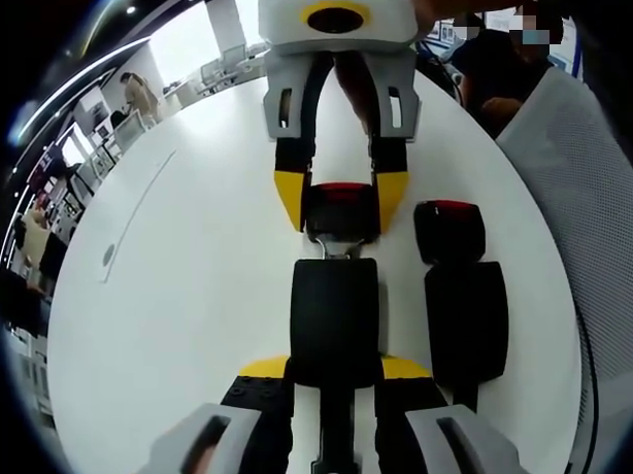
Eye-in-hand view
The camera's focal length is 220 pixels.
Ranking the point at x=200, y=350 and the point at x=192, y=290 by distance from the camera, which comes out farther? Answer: point at x=192, y=290
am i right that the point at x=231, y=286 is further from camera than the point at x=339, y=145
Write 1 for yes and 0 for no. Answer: 0
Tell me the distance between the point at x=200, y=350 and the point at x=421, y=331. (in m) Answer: 0.166
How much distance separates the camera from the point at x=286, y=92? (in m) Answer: 0.129
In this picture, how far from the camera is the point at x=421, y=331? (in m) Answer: 0.124
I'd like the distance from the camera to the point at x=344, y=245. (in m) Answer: 0.165
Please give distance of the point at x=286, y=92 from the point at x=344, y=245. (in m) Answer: 0.123
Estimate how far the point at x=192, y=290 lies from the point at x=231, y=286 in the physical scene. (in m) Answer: 0.043
